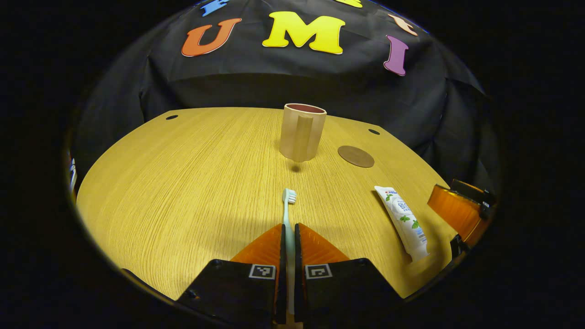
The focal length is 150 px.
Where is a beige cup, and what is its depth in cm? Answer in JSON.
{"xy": [302, 132], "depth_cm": 18.5}
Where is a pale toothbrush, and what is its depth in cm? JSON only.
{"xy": [290, 239], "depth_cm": 12.4}
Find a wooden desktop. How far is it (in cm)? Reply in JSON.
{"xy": [183, 183], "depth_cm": 17.2}
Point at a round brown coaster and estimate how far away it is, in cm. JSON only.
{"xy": [355, 156], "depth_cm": 30.3}
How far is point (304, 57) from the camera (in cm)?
40.7
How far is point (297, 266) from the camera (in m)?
0.074
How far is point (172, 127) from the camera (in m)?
0.326
